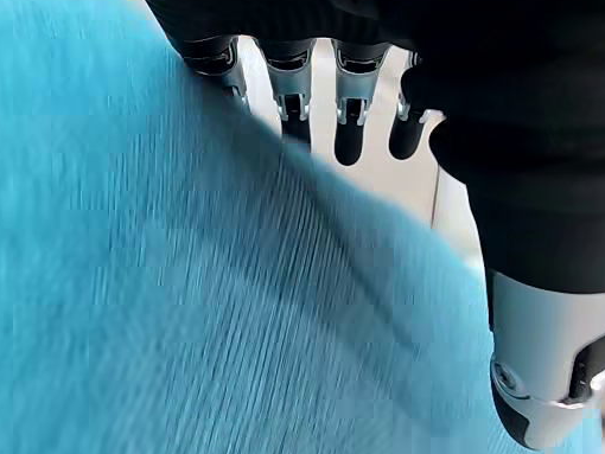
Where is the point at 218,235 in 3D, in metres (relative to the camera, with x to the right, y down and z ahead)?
(-0.025, 0.003, 0.111)

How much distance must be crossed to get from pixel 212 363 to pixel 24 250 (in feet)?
0.176

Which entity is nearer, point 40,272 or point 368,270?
point 40,272

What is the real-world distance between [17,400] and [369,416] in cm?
8.4

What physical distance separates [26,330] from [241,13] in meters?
0.086

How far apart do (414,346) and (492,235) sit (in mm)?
63

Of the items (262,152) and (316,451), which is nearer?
(316,451)

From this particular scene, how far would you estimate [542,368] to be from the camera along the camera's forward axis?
0.073 m

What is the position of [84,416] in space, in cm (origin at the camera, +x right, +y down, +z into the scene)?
(-4.8, 4.2, 8.4)

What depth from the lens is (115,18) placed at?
121 millimetres

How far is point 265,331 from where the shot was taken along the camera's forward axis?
104 mm

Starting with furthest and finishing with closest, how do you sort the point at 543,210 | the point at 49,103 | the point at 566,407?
the point at 49,103 > the point at 566,407 > the point at 543,210

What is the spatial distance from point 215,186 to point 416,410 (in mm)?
91

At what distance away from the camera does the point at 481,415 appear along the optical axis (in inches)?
4.45

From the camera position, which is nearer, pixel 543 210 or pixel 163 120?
pixel 543 210

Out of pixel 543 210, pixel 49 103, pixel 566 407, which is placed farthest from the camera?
pixel 49 103

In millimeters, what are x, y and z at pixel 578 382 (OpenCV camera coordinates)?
(57, 32, 73)

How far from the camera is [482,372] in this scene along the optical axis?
0.119m

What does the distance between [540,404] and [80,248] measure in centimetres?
11.8

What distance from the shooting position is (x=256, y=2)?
7.6 cm

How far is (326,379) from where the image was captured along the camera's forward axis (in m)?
0.104

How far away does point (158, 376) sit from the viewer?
0.303 ft

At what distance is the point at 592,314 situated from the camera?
2.38 inches
